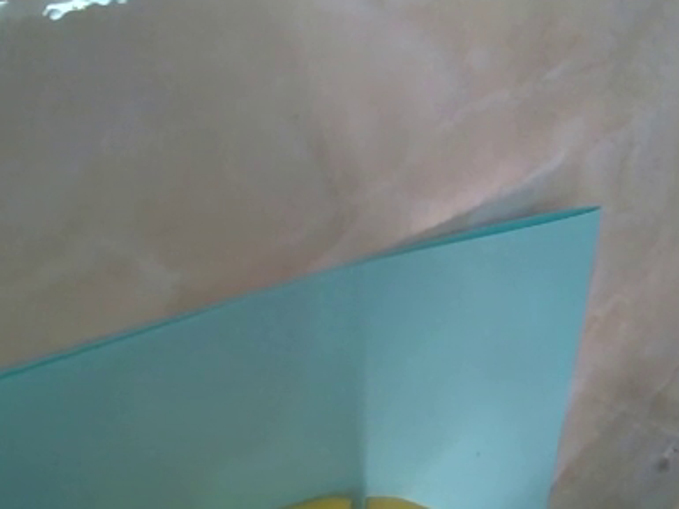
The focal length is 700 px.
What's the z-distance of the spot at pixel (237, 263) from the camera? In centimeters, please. Approx. 6.9 cm
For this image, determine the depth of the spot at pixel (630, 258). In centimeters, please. Approx. 12.0 cm
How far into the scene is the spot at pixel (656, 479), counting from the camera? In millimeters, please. Approx. 163 mm
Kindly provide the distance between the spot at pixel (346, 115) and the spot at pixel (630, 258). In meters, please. Approx. 0.071 m
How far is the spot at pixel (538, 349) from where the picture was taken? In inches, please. Approx. 4.3 in
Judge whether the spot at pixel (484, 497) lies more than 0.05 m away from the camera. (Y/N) Y
